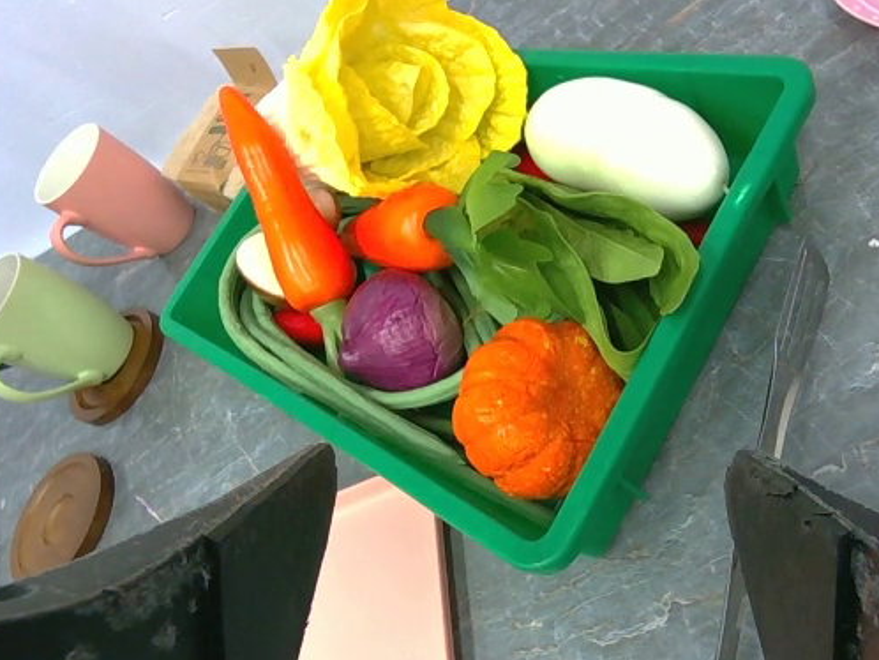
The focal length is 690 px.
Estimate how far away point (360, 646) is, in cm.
35.8
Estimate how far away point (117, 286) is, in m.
0.67
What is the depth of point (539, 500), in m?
0.31
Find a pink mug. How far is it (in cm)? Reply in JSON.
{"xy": [99, 184], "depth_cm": 56.7}
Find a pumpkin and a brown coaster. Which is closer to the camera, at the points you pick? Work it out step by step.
Pumpkin: at (537, 396), depth ≈ 28.0 cm
Brown coaster: at (99, 405), depth ≈ 57.4 cm
Compare the depths: 28.0 < 57.4
Answer: pumpkin
